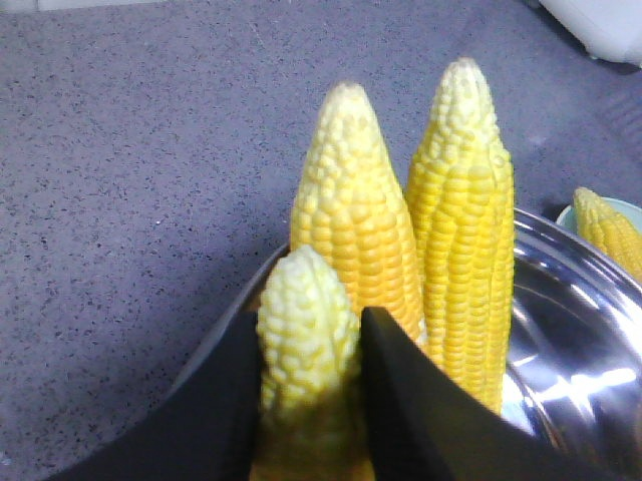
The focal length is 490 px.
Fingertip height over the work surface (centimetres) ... 18
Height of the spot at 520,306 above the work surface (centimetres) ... 10
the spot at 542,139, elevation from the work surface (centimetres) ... 0
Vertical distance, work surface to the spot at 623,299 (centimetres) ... 13
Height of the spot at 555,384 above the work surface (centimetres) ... 8
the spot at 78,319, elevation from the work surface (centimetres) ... 0
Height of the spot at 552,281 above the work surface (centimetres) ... 12
